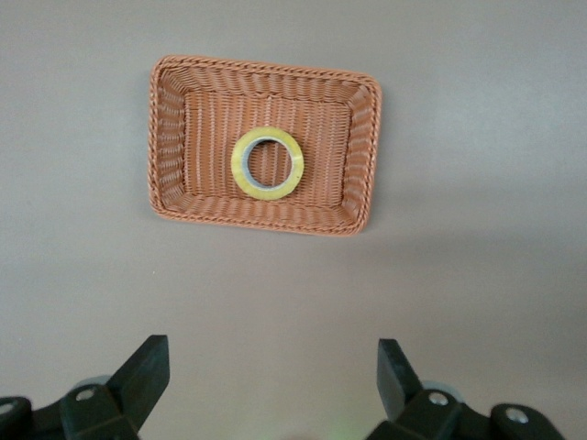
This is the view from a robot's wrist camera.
In this image, the depth of the tape @ 239,165 is roughly 56.6 cm.
Measured in 3D, the distance from pixel 565,36 to the tape @ 239,165 is 55.9 cm.
In this image, the depth of the basket @ 170,146 is roughly 57.2 cm.
The range from the camera to pixel 245,66 is 52.1 cm.
